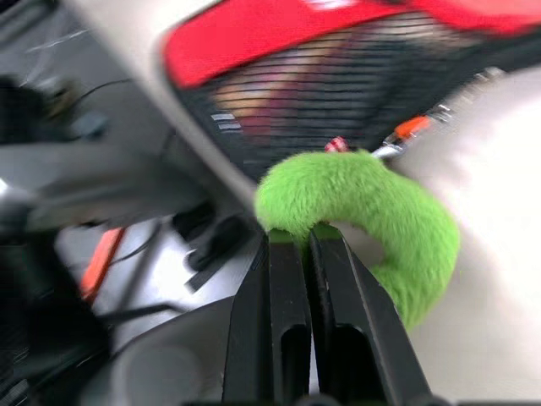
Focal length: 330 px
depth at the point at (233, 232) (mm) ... 824
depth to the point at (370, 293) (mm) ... 68
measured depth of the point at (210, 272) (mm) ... 862
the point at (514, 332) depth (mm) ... 133
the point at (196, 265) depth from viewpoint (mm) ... 831
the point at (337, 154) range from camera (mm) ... 102
